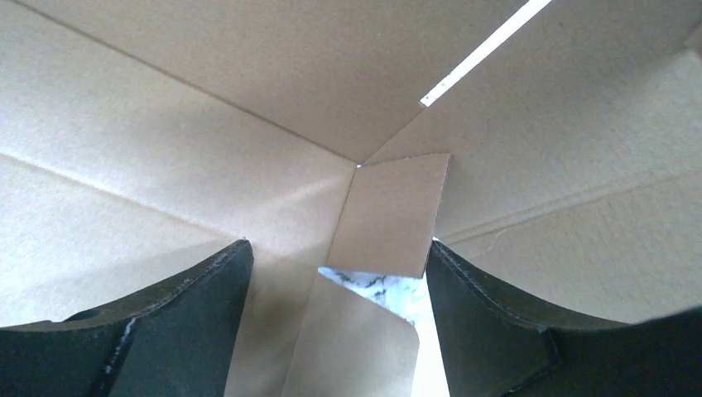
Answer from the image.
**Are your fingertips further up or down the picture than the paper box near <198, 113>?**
Down

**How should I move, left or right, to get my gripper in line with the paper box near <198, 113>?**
Left

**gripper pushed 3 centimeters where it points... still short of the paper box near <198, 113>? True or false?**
True

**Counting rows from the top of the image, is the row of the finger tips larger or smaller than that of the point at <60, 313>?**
Smaller

